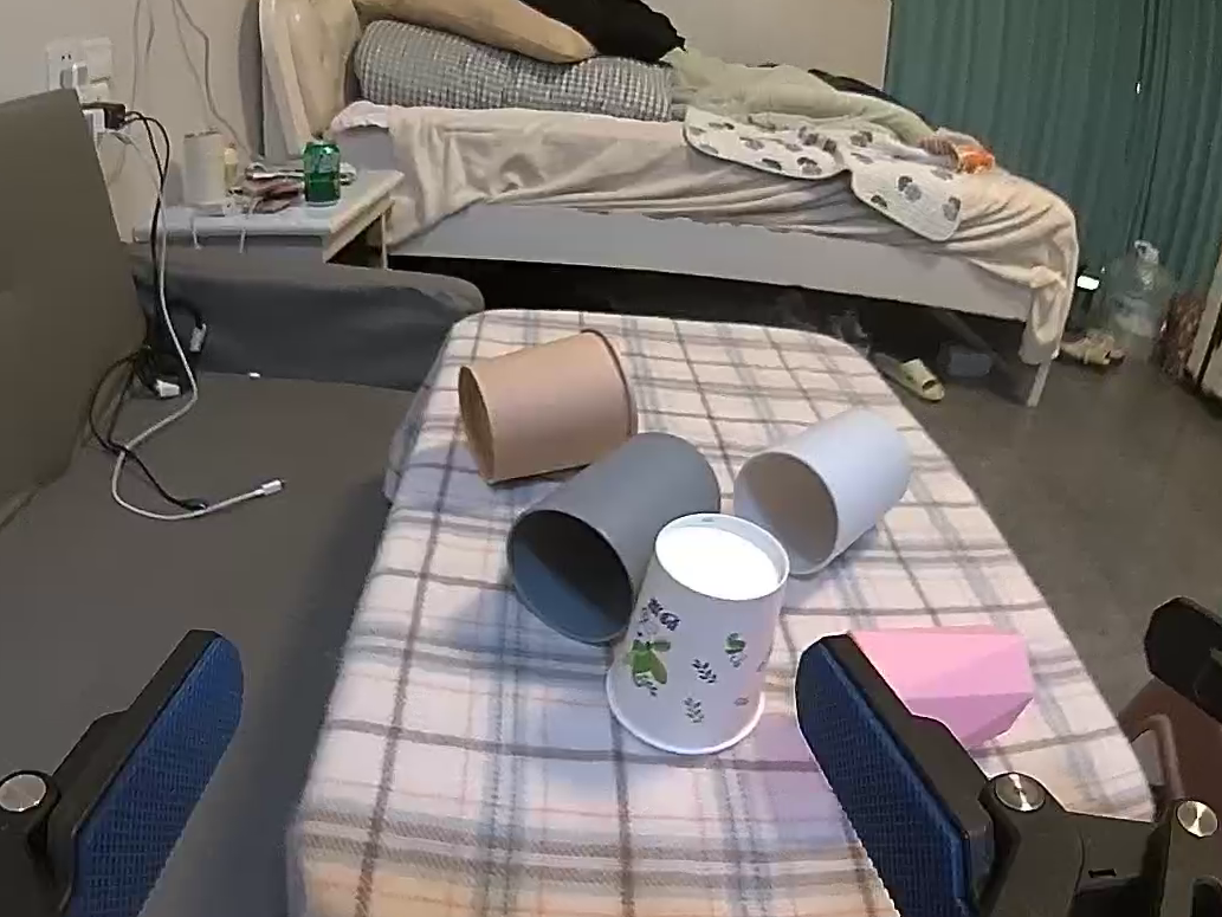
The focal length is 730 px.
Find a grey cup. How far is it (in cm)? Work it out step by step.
Pixel: (659, 475)
Edges: (538, 617), (677, 438)
Apparent size = sqrt((677 - 538)**2 + (617 - 438)**2) = 227 px
True size ~ 11.4 cm
Depth = focal length * true size / apparent size = 730 * 11.4 / 227 = 36.7 cm
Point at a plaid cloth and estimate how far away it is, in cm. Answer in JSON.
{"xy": [402, 63], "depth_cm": 167.6}
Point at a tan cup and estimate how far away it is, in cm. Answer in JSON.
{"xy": [554, 405], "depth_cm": 41.4}
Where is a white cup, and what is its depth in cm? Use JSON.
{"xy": [692, 656], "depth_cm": 25.9}
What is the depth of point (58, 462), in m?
0.772
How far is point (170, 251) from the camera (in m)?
1.028
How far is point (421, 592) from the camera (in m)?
0.360
